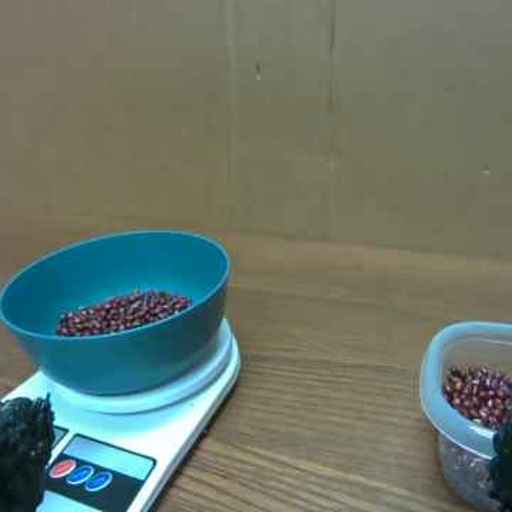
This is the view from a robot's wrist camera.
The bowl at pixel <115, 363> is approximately 136 mm in width.
